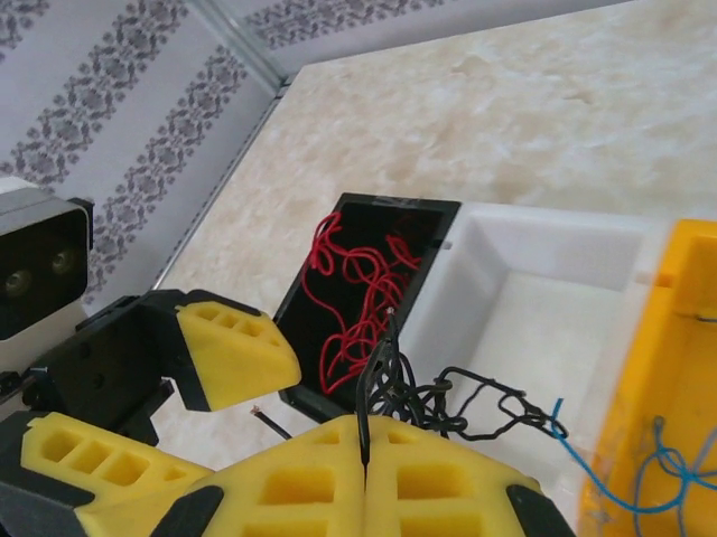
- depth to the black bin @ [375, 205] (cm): 34.8
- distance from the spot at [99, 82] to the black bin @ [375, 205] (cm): 55.9
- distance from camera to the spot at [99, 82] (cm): 65.6
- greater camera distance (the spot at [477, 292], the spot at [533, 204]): spot at [533, 204]
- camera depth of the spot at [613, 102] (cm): 35.9
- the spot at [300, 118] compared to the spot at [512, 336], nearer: spot at [512, 336]
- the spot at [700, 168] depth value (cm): 29.4
